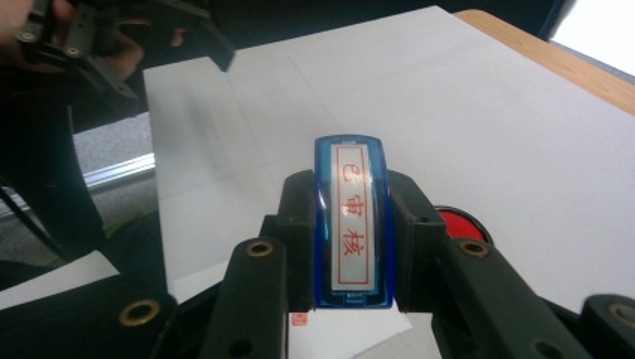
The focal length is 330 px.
**Question:** I'm checking: the spot at (352, 126) further than 30 cm from the camera? Answer yes or no.
**Answer:** yes

**Question:** How much is the distance from the blue stamp located at (352, 217) to the spot at (352, 126)?
**Answer:** ~29.2 cm

**Question:** Where along the depth axis is the blue stamp located at (352, 217), counting from the camera?
**Answer:** ~8.4 cm

**Question:** How far is the spot at (92, 20) from the spot at (214, 33)?
**Answer:** ~8.5 cm

**Question:** Which is farther from the spot the photo was taken from, the spot at (429, 138) or the spot at (92, 20)?
**Answer:** the spot at (429, 138)

**Question:** From this vantage point, how far off is the spot at (442, 150)?
**Answer:** ~33.6 cm

